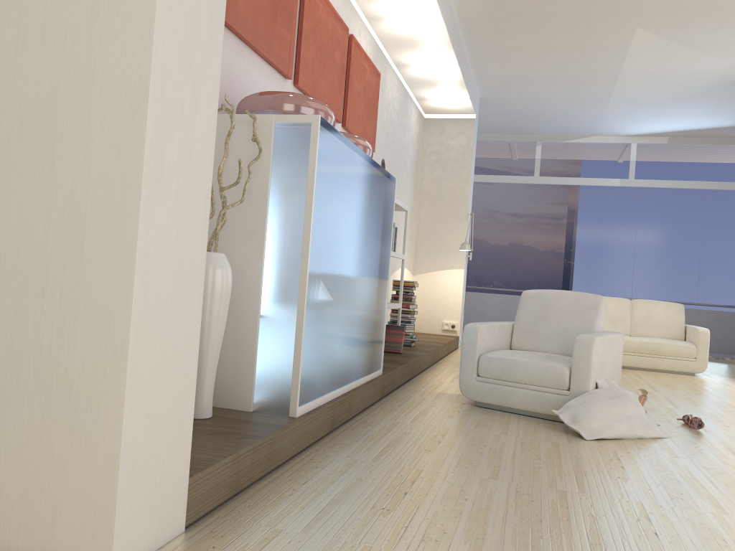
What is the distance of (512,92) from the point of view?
8831 mm

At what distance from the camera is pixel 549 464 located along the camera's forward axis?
306 cm

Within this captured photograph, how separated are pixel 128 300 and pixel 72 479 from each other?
491 mm

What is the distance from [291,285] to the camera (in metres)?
2.94

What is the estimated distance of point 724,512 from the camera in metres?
2.53

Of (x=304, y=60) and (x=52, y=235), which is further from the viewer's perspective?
(x=304, y=60)

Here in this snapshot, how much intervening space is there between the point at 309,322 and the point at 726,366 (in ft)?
26.5

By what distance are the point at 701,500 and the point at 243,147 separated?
8.35 feet

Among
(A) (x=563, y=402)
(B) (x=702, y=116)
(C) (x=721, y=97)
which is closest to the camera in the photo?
(A) (x=563, y=402)

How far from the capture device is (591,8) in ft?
20.0

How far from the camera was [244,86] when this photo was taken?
3650mm

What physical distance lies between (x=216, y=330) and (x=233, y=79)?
154 centimetres

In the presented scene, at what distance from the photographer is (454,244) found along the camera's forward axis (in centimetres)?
881

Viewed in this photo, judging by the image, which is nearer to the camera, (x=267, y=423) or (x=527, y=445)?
(x=267, y=423)

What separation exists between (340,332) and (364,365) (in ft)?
2.00

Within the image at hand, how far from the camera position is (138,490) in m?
1.71

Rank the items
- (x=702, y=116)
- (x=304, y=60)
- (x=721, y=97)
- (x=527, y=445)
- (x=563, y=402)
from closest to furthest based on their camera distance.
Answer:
(x=527, y=445) → (x=563, y=402) → (x=304, y=60) → (x=721, y=97) → (x=702, y=116)

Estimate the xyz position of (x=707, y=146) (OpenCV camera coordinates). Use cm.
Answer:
(566, -216, 1060)

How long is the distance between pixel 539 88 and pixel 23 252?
795 cm

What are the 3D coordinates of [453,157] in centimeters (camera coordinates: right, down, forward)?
(119, -164, 885)

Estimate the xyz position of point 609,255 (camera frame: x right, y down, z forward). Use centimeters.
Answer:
(408, -34, 1073)

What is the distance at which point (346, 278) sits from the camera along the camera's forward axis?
3.52 m

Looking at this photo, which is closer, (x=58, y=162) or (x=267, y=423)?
(x=58, y=162)
